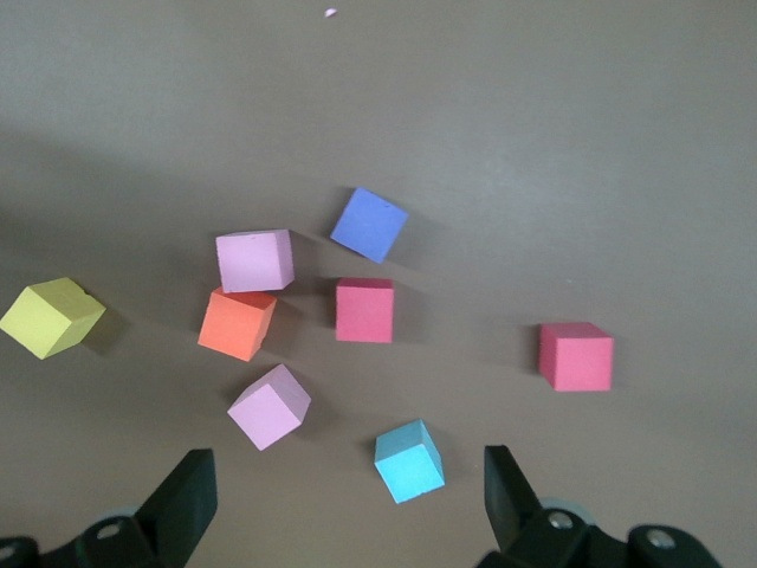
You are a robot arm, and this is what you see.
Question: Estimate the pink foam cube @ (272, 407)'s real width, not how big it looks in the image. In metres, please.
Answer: 0.078 metres.

